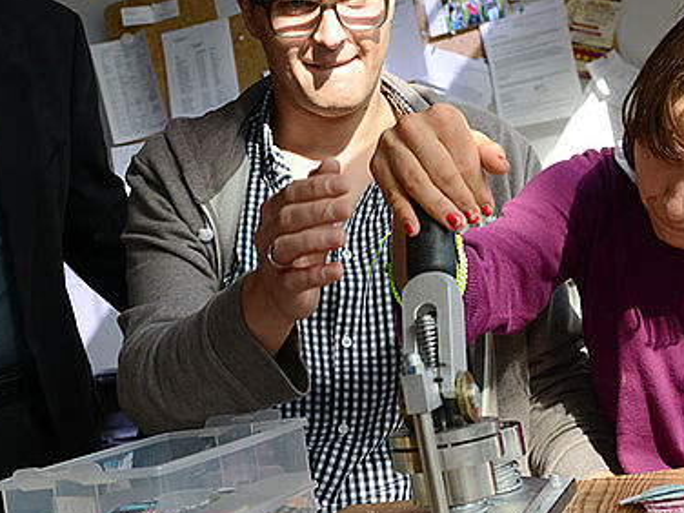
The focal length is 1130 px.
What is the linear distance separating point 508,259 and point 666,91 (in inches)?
10.7

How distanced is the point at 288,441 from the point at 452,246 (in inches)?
11.1

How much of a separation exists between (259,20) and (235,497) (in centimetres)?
72

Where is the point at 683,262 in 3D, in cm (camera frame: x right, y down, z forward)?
(42, 1, 138)

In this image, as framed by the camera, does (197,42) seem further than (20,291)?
Yes

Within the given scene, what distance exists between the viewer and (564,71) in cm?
314

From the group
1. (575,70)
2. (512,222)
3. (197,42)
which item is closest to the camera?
(512,222)

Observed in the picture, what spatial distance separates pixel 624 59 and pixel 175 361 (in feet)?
7.03

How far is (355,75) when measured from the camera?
1496mm

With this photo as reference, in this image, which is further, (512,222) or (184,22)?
(184,22)

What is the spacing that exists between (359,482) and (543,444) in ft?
0.81

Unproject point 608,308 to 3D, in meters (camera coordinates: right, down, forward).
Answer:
(0.34, 0.07, 1.42)

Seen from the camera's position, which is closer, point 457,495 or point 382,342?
point 457,495

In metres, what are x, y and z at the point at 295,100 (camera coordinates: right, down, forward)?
(-0.06, -0.21, 1.56)

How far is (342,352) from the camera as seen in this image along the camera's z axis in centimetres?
152

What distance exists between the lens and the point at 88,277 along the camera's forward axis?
2.16 metres

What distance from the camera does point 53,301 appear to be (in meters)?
1.94

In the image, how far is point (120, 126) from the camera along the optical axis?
151 inches

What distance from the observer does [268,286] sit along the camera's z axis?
1214mm

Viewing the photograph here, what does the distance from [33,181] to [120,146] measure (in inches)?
76.6

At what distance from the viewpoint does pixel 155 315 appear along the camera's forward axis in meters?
1.48

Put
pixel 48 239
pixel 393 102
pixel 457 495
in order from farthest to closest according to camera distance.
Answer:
1. pixel 48 239
2. pixel 393 102
3. pixel 457 495

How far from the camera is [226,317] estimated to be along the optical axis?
50.4 inches
